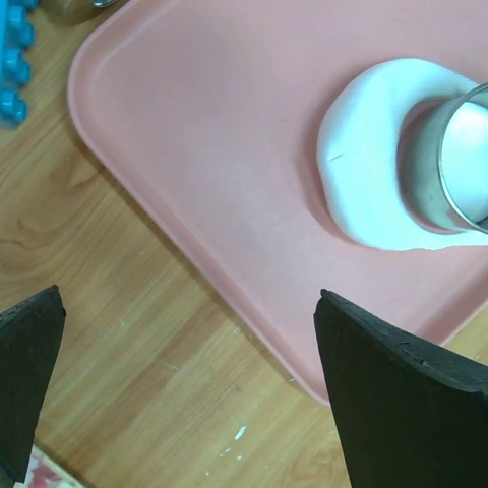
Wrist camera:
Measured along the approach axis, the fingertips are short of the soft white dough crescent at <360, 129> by 8.5 centimeters.
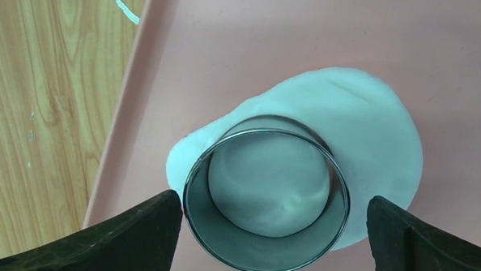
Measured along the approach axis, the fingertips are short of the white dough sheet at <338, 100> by 4.2 centimeters.
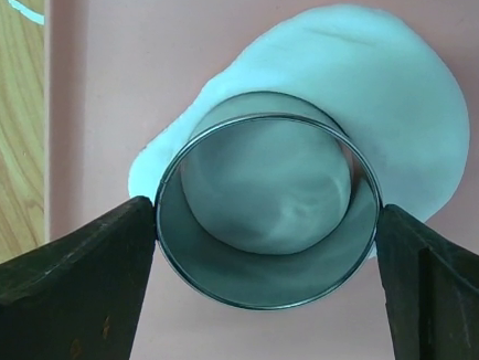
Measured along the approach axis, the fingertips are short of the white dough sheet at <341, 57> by 4.3 centimeters.
